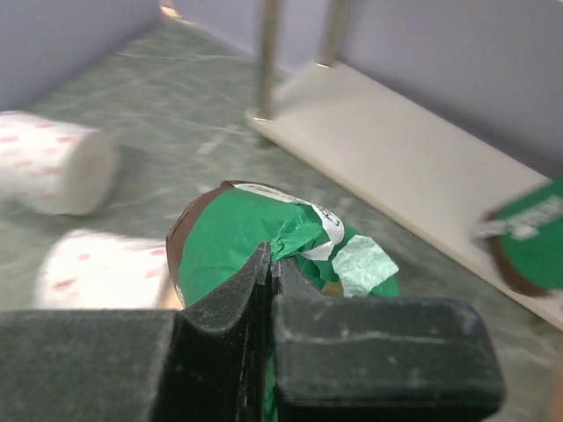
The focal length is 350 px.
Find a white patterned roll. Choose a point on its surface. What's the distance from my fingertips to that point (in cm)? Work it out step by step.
Where the fingertips would meet: at (280, 247), depth ≈ 14.9 cm
White patterned roll: at (57, 164), depth ≈ 38.8 cm
Ahead = object depth − fingertip depth = 38.8 − 14.9 = 23.9 cm
Right of the fingertips ≈ -25.8 cm
Down from the fingertips ≈ -6.6 cm
Straight-line distance = √(ahead² + right² + down²) = √(23.9² + (-25.8)² + (-6.6)²) = 35.8 cm
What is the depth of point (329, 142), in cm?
48.6
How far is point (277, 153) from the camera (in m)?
0.549
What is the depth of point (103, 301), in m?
0.322
